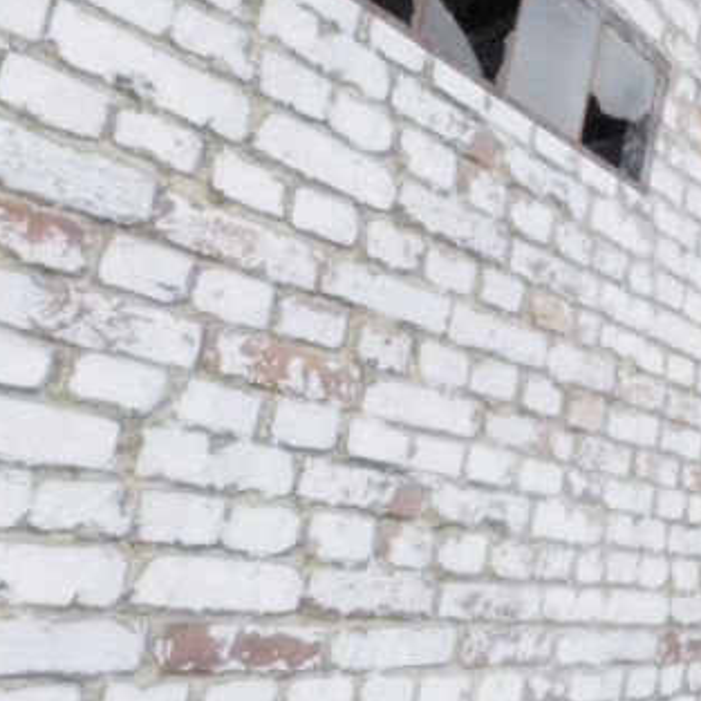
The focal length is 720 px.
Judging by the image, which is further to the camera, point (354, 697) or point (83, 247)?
point (354, 697)

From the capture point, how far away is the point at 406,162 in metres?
3.72

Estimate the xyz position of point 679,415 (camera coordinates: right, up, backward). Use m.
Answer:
(2.47, -0.49, -5.10)

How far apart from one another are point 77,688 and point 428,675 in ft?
5.94

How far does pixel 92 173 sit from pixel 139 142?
0.76ft

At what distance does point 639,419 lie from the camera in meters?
4.84

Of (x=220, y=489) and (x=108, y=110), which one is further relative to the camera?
(x=220, y=489)

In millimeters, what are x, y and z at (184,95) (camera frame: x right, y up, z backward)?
(-675, 1070, -3110)

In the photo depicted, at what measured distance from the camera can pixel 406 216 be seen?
3.73m

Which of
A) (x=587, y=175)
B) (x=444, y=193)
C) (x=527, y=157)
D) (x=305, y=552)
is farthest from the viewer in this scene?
(x=587, y=175)

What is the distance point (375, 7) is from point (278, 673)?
10.7 feet

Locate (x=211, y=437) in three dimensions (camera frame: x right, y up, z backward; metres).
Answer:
(-0.58, -0.38, -3.21)

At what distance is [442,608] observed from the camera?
3.92 metres

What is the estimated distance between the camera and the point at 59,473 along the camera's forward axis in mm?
2901

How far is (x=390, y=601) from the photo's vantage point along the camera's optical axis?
147 inches

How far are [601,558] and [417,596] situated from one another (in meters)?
1.56

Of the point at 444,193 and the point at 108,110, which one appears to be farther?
the point at 444,193

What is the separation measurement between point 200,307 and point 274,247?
45 cm

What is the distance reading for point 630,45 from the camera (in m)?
4.75

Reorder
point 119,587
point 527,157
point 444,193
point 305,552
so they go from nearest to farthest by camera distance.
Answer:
point 119,587 → point 305,552 → point 444,193 → point 527,157

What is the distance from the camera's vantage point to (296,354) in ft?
11.2

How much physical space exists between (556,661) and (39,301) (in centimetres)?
364

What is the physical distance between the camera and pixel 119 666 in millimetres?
3037
